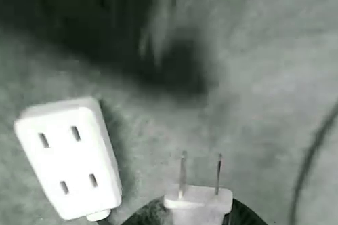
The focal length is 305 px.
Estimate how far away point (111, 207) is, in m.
0.140
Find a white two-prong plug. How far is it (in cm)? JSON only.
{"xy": [197, 210], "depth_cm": 11.6}
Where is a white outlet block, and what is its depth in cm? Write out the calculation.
Location: (68, 157)
Edges: (52, 103), (86, 215)
Size in the image = √((86 − 52)² + (215 − 103)²) = 117 px
True size ≈ 5.1 cm
Depth = focal length × true size ÷ size in the image = 305 × 5.1 ÷ 117 = 13.3 cm
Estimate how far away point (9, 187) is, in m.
0.142
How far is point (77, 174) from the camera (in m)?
0.129
